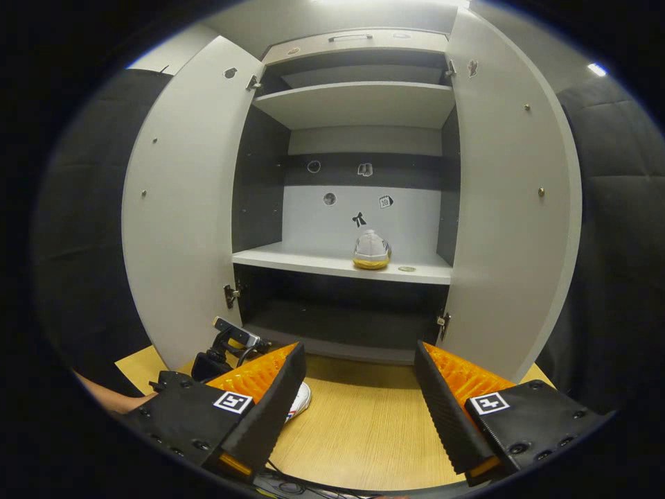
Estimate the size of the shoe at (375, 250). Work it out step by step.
Physical span ≈ 6.7 cm
Edge pixels: (355, 247), (390, 253)
Apparent span = √((390 − 355)² + (253 − 247)²) = 36 px
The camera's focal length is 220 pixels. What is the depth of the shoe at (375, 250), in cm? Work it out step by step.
Distance = focal length × physical span / apparent span = 220 × 6.7 / 36 = 40.9 cm
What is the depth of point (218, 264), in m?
0.381
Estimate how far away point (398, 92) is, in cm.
36.3
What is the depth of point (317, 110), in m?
0.465
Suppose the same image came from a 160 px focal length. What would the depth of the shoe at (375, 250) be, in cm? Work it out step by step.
Distance = focal length × physical span / apparent span = 160 × 6.7 / 36 = 29.8 cm
